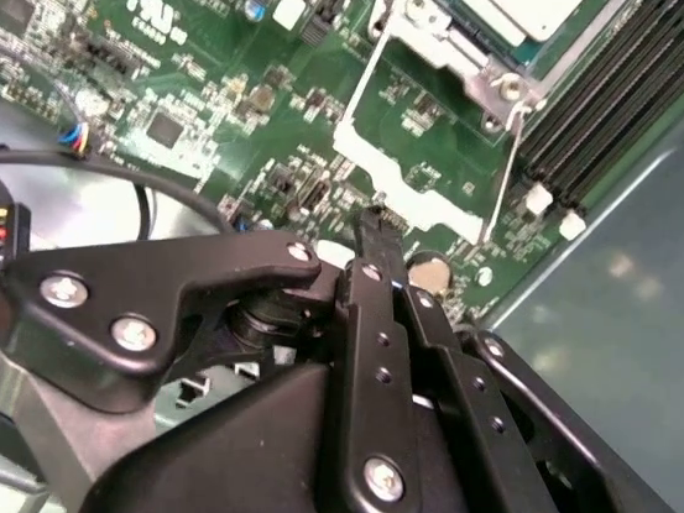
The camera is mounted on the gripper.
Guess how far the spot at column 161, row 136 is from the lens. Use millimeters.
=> Close to 181 mm.
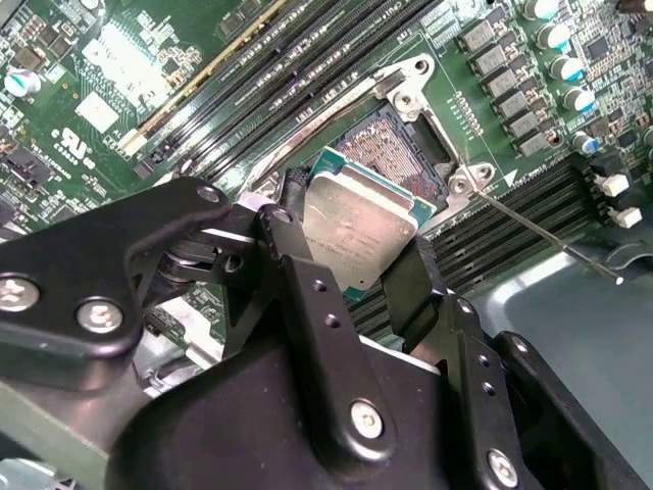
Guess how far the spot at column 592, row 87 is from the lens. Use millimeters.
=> Close to 163 mm.
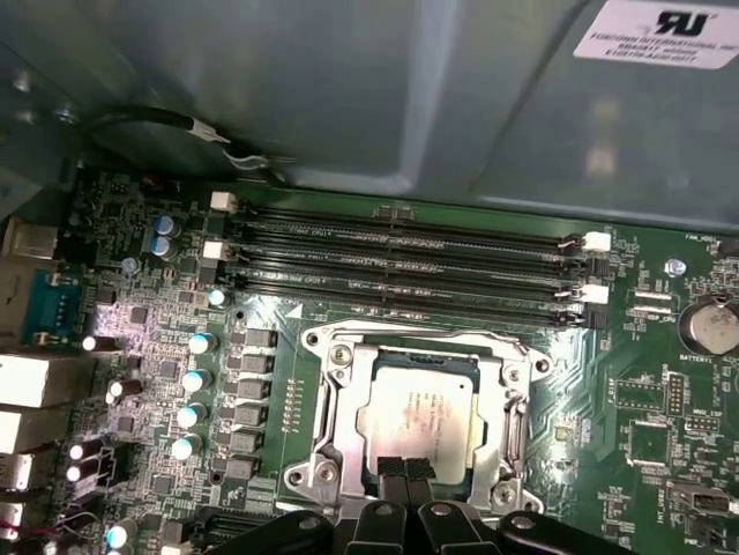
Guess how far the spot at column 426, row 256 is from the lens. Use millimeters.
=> Close to 190 mm.
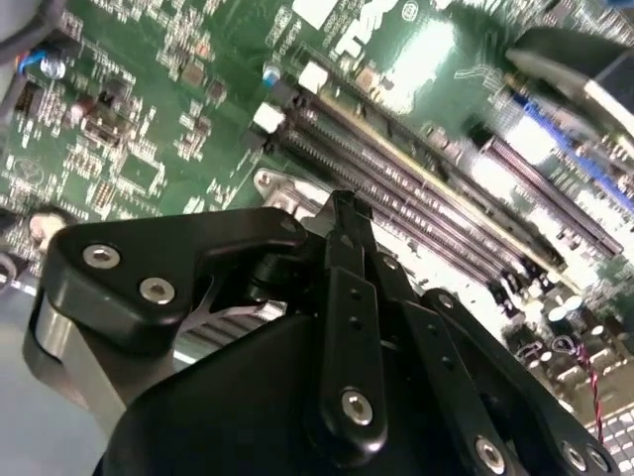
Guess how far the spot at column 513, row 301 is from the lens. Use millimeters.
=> Close to 187 mm.
